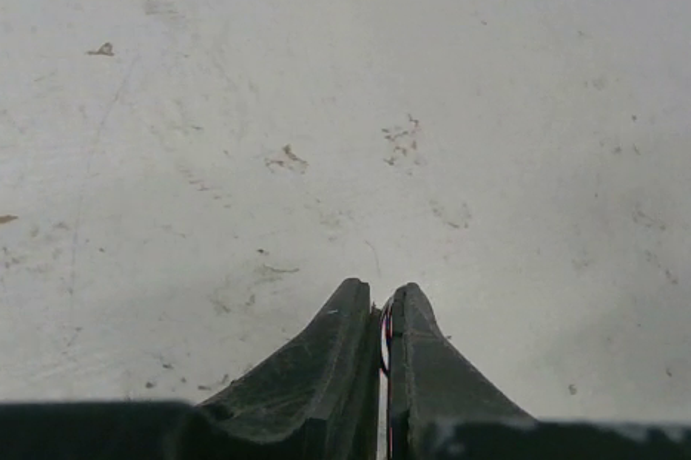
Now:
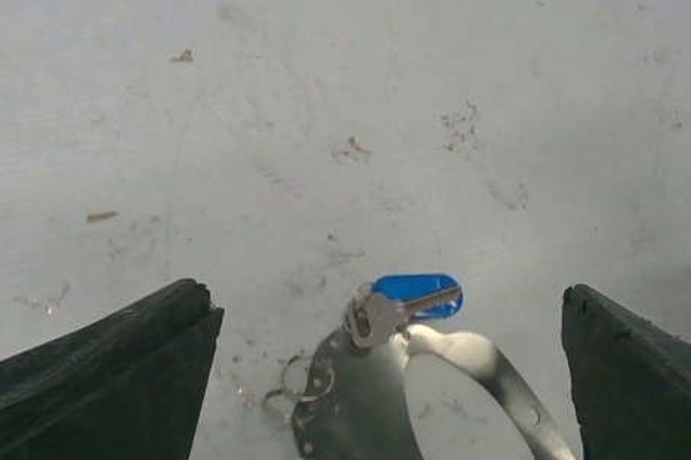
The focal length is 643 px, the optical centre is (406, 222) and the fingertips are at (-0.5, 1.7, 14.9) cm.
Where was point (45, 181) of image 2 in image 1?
out of view
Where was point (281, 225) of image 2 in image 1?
[207, 237]
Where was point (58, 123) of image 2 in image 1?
out of view
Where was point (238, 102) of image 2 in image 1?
[163, 102]
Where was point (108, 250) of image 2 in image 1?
[3, 259]
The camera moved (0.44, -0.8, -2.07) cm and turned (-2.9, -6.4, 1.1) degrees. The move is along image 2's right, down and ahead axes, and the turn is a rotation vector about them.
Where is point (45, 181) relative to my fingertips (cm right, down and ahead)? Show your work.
Same point in image 1: out of view, so can't triangulate
Estimated depth ≈ 27.2 cm
Right of the camera = (x - centre x) * depth / focal length = (45 - 406) * 27.2 / 643 = -15.3 cm
Down from the camera = (y - centre y) * depth / focal length = (181 - 222) * 27.2 / 643 = -1.7 cm
Offset = (right, down, depth) - fingertips = (-15.3, -1.7, 27.2) - (-0.5, 1.7, 14.9) = (-14.8, -3.4, 12.3) cm
Is that point where the fingertips would close? no
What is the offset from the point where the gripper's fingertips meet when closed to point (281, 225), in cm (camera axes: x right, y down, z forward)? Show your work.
Same point in image 1: (207, 237)
Lens distortion: small
Corrected for the turn = (207, 237) rotated by (2.9, 6.4, -1.1) degrees = (283, 207)
Disparity in y = 207 - 225 = -18 px
Pixels from centre = 207 - 222 = -15 px
Depth = (focal length * move down - pixels from centre * move ahead) / disparity = (643 * (-0.8) - (-15) * (-2.07)) / (-18) = (-514.4 - 31.05) / (-18) = -545.45 / (-18) = 30.3 cm
Right of the camera = (x - centre x) * depth / focal length = (281 - 406) * 30.3 / 643 = -5.9 cm
Down from the camera = (y - centre y) * depth / focal length = (225 - 222) * 30.3 / 643 = 0.1 cm
Offset = (right, down, depth) - fingertips = (-5.9, 0.1, 30.3) - (-0.5, 1.7, 14.9) = (-5.4, -1.6, 15.4) cm
Is that point where the fingertips would close? no
